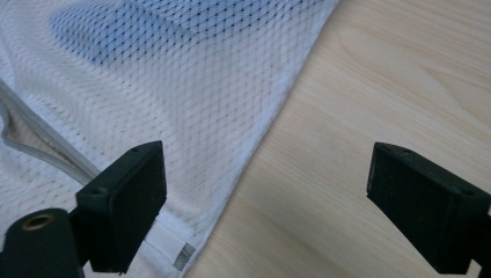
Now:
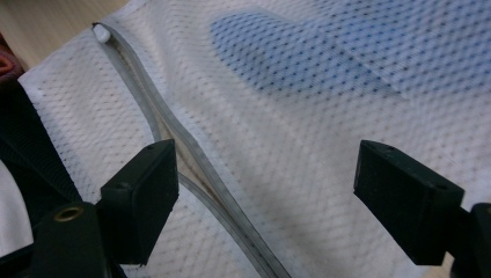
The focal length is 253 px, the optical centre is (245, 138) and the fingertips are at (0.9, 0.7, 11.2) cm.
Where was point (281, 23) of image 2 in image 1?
[101, 2]
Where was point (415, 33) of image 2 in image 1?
out of view
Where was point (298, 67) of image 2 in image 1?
[116, 33]
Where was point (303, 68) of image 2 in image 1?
[121, 33]
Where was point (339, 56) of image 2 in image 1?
[143, 14]
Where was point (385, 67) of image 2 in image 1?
[180, 14]
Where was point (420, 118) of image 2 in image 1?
[225, 49]
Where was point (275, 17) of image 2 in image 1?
[96, 0]
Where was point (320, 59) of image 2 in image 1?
[132, 22]
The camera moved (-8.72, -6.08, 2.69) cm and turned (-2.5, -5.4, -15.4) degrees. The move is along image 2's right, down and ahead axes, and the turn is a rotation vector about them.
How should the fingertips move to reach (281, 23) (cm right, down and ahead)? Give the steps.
Match in image 1: (101, 2)
Lens distortion: small
Without the rotation = (101, 2) rotated by (2.5, 5.4, 15.4) degrees = (169, -37)
Disparity in x = 169 - 281 = -112 px
Pixels from centre = 169 - 245 = -76 px
Depth = (focal length * move right - pixels from centre * move ahead) / disparity = (253 * (-8.72) - (-76) * 2.69) / (-112) = (-2206.16 - (-204.44)) / (-112) = -2001.72 / (-112) = 17.9 cm
Right of the camera = (x - centre x) * depth / focal length = (281 - 245) * 17.9 / 253 = 2.5 cm
Down from the camera = (y - centre y) * depth / focal length = (23 - 138) * 17.9 / 253 = -8.1 cm
From the fingertips = (right, down, depth) - fingertips = (2.5, -8.1, 17.9) - (0.9, 0.7, 11.2) = (1.6, -8.8, 6.7) cm
Is that point where the fingertips would close? no
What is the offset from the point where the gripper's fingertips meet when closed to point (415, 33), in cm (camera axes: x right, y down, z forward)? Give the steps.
Match in image 1: out of view, so can't triangulate
Depth ≈ 14.7 cm
Right of the camera ≈ 10.0 cm
Down from the camera ≈ -6.2 cm
From the fingertips = (right, down, depth) - fingertips = (10.0, -6.2, 14.7) - (0.9, 0.7, 11.2) = (9.1, -6.9, 3.5) cm
Is that point where the fingertips would close? no
